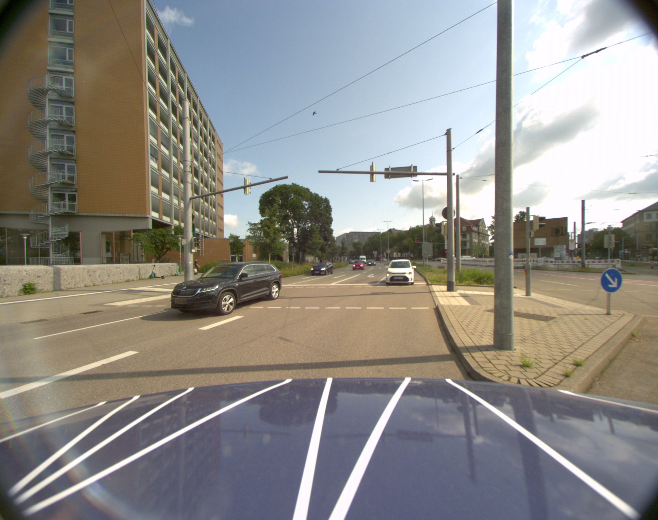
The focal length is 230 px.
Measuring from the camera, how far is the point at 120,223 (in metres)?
30.4

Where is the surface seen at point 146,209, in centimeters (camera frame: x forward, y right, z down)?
(3086, -2449, -715)

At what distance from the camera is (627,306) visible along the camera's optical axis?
24.8ft

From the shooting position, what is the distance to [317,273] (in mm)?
24619

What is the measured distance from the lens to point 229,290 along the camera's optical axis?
7.30 metres

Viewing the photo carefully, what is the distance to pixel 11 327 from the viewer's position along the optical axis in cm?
700

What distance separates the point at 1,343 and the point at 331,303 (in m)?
8.74

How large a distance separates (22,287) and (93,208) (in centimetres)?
2477

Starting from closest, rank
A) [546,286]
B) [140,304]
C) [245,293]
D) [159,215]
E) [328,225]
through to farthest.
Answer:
[245,293] < [140,304] < [546,286] < [159,215] < [328,225]

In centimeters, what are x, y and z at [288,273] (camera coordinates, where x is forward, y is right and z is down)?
(2310, -423, 104)

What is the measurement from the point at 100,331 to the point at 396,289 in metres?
11.1

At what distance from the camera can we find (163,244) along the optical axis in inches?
1222

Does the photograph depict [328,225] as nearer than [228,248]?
No

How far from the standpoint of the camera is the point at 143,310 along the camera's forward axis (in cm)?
902

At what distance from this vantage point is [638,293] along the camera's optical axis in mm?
9878

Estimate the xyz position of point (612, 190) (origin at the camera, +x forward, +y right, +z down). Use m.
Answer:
(2.19, 2.68, -0.68)

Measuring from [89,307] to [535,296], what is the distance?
18.4 metres

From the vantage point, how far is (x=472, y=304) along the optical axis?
7.79 m

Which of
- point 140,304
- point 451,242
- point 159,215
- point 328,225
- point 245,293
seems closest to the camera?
point 245,293

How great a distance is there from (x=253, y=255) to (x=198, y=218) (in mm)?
17541

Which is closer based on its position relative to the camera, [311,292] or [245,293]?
[245,293]

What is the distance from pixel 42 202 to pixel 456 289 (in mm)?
45564

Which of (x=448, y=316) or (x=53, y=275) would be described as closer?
(x=448, y=316)
